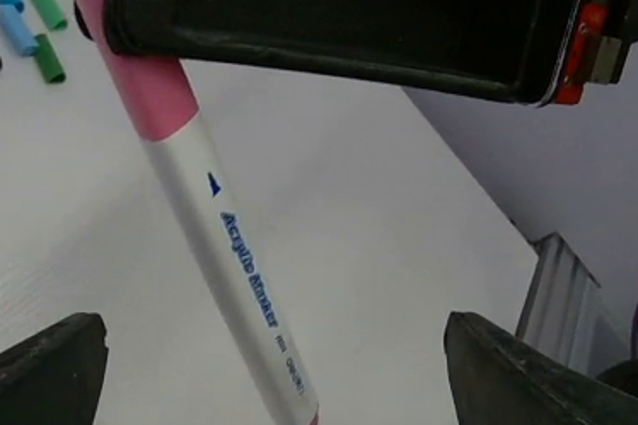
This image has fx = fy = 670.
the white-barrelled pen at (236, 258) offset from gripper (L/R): 0.8 cm to the left
